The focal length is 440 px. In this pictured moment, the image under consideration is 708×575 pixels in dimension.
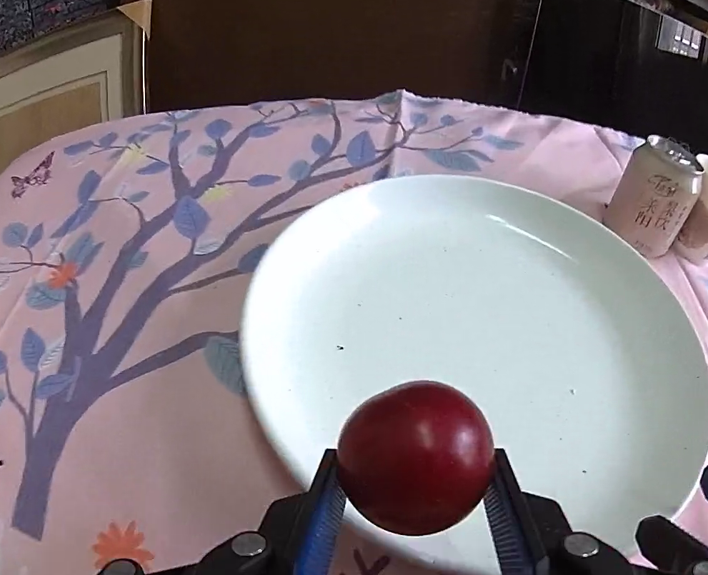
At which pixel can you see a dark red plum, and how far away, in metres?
(416, 488), 0.088 metres

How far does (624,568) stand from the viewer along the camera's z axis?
0.054 m

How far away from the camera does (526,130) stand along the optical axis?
1.423 feet

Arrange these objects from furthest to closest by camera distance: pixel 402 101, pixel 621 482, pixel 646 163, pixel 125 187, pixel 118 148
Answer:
1. pixel 402 101
2. pixel 118 148
3. pixel 125 187
4. pixel 646 163
5. pixel 621 482

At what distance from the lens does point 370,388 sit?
206 millimetres

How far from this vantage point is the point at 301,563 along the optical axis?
70mm

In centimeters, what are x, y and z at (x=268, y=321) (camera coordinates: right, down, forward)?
(-4.0, 1.5, 20.5)

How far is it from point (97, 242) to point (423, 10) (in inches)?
33.93

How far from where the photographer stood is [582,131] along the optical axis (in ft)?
1.493

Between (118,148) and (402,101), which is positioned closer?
(118,148)

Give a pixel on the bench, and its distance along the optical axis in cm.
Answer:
(134, 420), 19.3 cm

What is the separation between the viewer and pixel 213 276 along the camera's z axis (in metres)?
0.264

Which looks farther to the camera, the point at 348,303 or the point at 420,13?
the point at 420,13

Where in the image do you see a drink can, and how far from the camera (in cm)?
[656, 206], 27.3 cm

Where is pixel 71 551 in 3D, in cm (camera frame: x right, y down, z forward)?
(-13.5, 11.0, 14.3)

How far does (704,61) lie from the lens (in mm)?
1393

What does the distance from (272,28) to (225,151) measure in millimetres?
669

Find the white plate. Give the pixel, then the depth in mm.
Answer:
(491, 284), 260 mm

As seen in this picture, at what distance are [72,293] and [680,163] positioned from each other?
44.0 centimetres

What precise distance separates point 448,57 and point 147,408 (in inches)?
38.19

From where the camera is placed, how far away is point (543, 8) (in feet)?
2.448
